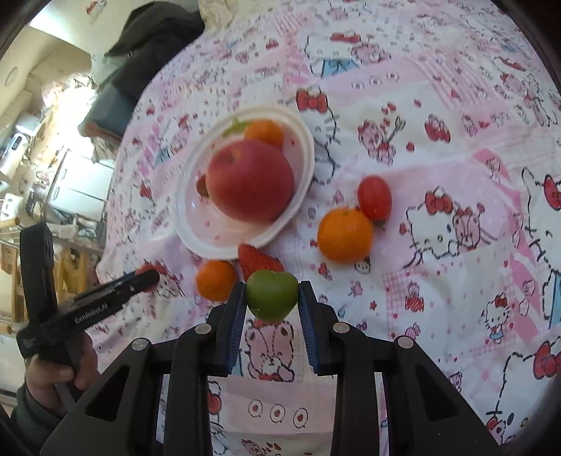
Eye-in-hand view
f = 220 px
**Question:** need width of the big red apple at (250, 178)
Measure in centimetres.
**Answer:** Approx. 8.0 cm

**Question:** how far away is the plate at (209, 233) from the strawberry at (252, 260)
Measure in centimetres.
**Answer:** Approx. 9.8 cm

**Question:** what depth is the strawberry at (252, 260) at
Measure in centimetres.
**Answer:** Approx. 17.9 cm

